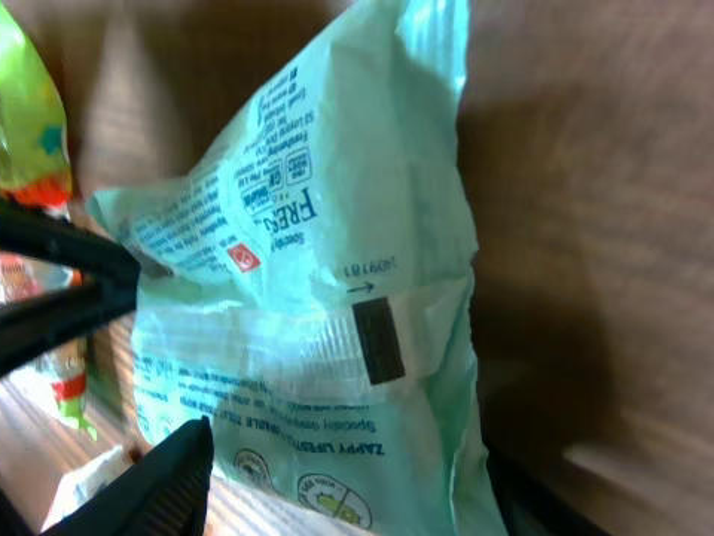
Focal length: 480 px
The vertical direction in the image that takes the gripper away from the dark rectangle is down.
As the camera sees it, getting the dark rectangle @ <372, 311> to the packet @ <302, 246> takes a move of 0.01 m left, 0.01 m up and 0.01 m forward.
